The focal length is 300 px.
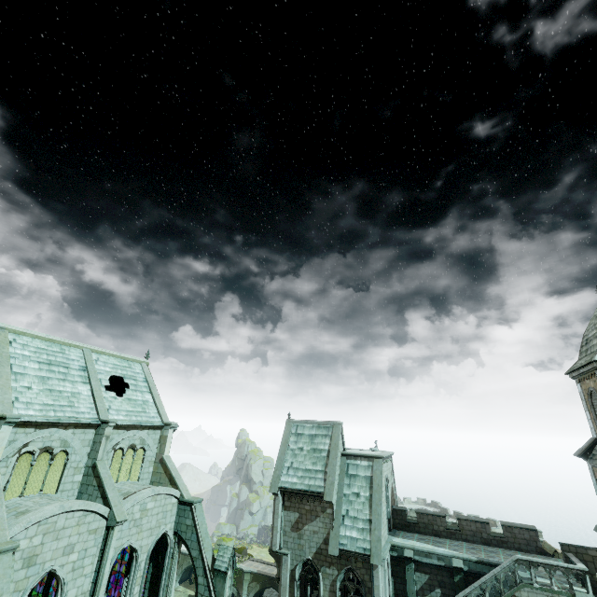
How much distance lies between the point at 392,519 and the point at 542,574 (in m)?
10.7

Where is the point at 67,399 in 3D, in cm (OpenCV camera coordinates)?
(-1598, 700, 2066)

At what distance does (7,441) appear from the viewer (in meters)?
16.8

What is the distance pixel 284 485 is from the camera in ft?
81.3

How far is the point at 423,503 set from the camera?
74.9 meters

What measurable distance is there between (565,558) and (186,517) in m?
25.9

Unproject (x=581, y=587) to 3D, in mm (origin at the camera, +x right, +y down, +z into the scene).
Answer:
(16775, 17107, 17688)

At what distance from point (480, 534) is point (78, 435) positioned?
31378 mm

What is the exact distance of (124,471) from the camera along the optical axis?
85.4 feet

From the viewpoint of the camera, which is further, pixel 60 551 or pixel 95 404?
pixel 95 404

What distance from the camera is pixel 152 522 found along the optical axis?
20.5 metres

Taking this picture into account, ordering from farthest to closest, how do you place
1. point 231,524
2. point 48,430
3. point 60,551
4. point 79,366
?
point 231,524 > point 79,366 > point 48,430 > point 60,551

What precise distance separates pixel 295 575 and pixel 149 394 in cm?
1881

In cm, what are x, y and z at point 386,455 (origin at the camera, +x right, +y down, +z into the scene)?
(777, 1385, 2630)

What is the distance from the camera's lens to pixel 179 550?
21.5 metres

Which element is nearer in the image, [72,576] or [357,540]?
[72,576]

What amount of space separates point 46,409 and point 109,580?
1532cm

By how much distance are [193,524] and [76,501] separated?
8.48m

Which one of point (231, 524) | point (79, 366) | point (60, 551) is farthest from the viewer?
point (231, 524)

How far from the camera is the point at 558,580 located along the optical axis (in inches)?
726

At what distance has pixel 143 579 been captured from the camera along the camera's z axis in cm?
1928

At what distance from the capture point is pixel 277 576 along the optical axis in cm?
2288
